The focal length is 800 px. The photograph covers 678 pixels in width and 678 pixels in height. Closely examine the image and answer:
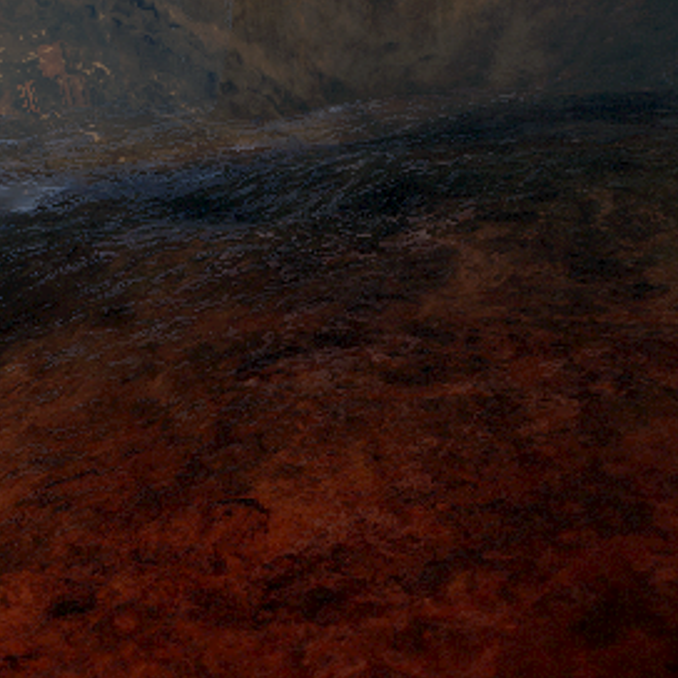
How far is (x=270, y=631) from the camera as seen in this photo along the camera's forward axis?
1254 mm

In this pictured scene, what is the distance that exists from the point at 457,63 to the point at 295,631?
831 cm

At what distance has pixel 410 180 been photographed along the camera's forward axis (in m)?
3.76

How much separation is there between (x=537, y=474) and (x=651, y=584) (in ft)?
1.05

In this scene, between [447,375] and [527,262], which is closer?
[447,375]

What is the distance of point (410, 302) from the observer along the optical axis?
2.43 metres

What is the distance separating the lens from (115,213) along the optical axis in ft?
14.4

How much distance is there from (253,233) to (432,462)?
6.21 feet

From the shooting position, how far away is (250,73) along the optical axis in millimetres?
8818

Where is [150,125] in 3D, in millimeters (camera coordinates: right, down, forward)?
(-2435, -2767, 10023)

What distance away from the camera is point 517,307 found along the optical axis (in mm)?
2311

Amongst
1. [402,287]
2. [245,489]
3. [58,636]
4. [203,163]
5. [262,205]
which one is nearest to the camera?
[58,636]

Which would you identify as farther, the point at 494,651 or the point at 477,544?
the point at 477,544

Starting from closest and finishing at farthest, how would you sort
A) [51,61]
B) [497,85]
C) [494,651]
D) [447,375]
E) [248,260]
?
[494,651] < [447,375] < [248,260] < [497,85] < [51,61]

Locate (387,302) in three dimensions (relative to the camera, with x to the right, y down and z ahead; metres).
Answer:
(0.14, -0.12, 2.45)

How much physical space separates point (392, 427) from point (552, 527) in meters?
0.47

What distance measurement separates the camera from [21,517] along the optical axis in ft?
5.39

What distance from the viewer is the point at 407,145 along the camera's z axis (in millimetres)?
5367

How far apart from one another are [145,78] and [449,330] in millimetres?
13336

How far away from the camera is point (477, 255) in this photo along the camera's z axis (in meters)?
2.64

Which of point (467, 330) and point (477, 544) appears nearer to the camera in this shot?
point (477, 544)

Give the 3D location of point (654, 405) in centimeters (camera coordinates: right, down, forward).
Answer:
(66, 13, 172)

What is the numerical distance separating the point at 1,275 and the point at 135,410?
164 cm
